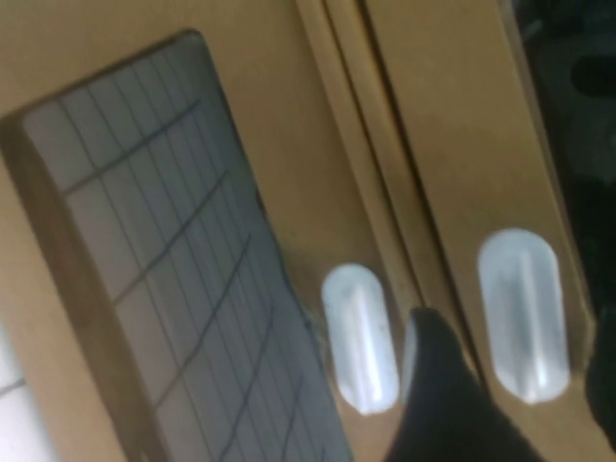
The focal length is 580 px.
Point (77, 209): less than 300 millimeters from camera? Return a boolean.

True

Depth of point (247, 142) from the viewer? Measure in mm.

147

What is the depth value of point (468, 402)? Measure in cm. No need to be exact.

8

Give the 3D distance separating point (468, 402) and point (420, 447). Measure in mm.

14

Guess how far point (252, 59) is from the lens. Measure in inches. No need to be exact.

6

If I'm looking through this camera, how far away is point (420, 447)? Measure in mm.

67

